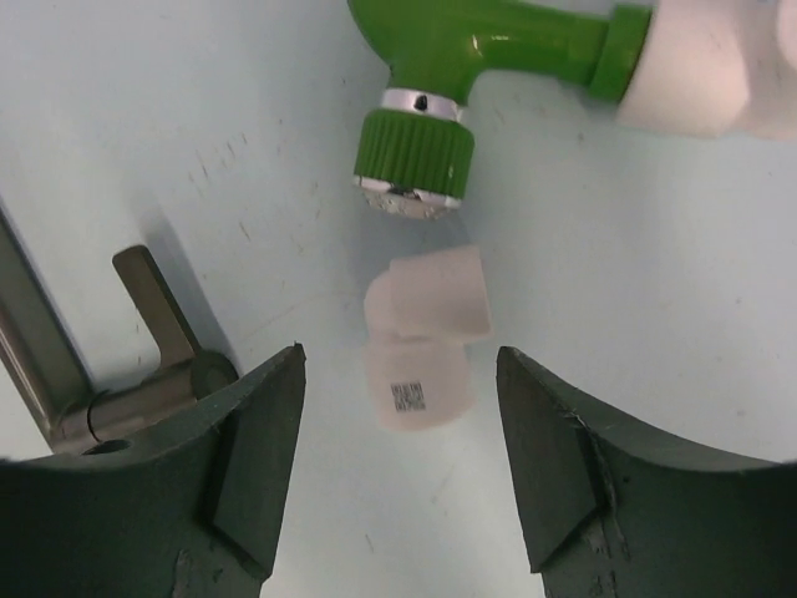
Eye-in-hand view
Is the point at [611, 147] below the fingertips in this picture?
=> no
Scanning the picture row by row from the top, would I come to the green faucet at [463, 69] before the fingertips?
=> yes
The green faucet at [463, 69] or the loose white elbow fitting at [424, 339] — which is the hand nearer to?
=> loose white elbow fitting
